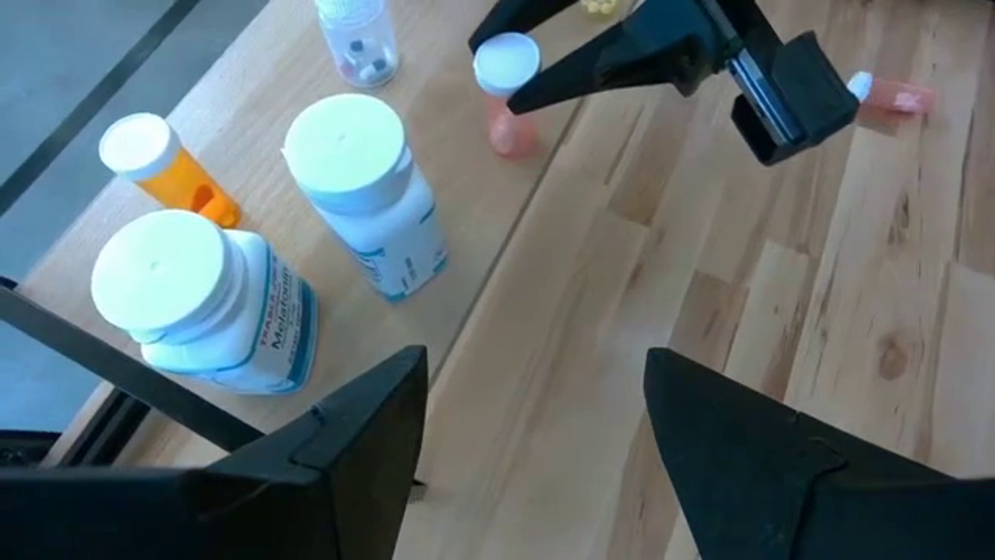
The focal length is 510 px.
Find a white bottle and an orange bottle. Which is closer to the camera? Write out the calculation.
White bottle: pixel (195, 287), depth ≈ 14.4 cm
Orange bottle: pixel (143, 153), depth ≈ 18.7 cm
Comparison: 14.4 < 18.7
Closer: white bottle
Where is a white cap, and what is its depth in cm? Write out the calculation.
Pixel: (506, 59)
Edges: (479, 83), (532, 39)
Size in the image = sqrt((532 - 479)^2 + (83 - 39)^2) = 69 px
Actual size ≈ 2.9 cm
Distance = focal length * actual size / size in the image = 510 * 2.9 / 69 = 21.4 cm
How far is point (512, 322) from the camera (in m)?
0.382
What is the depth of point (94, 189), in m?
1.377
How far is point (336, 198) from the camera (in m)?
0.160
